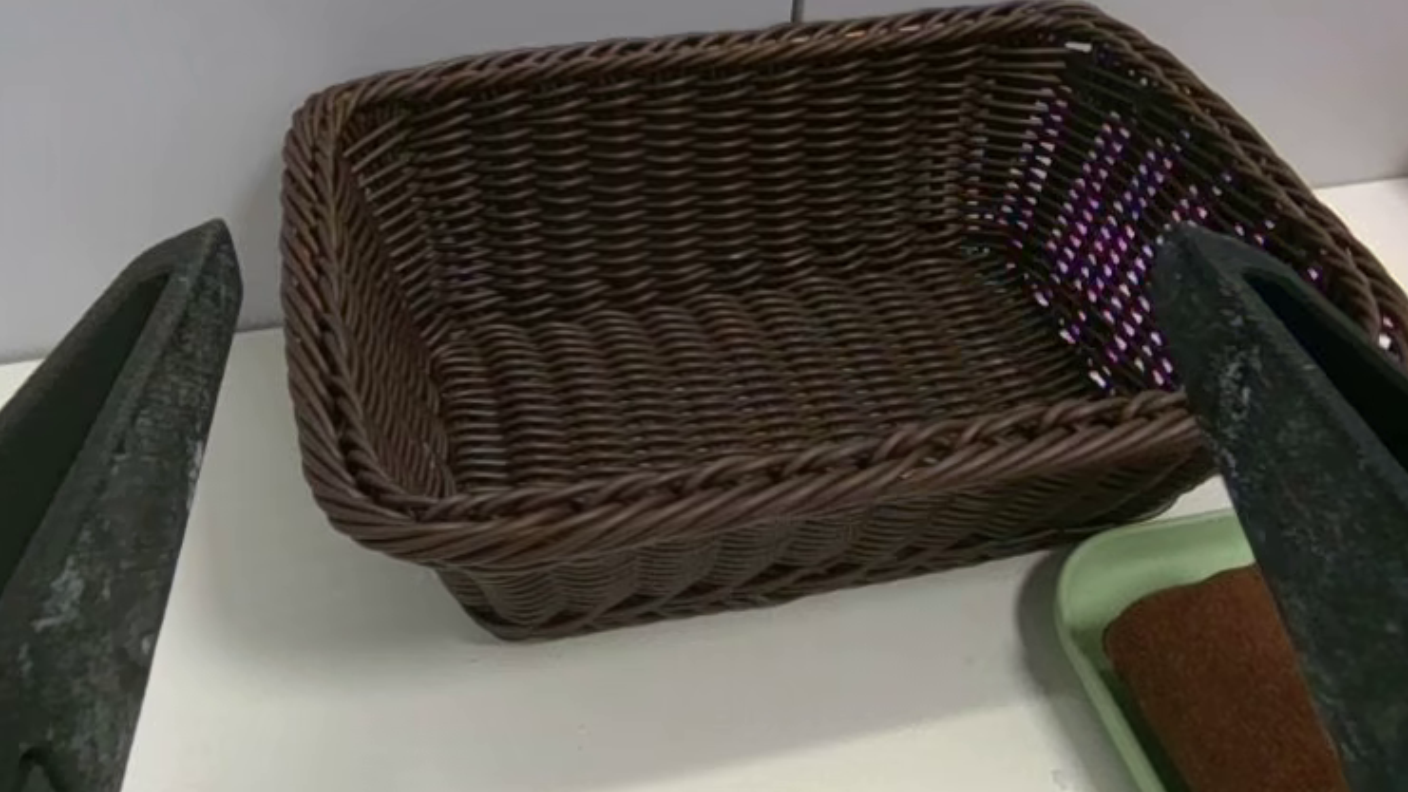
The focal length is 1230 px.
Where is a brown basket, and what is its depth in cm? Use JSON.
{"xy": [785, 320], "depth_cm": 46.0}
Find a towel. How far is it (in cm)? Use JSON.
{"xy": [1251, 754], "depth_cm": 29.3}
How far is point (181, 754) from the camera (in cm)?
34.6
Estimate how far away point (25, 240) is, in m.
0.44
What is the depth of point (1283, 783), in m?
0.29
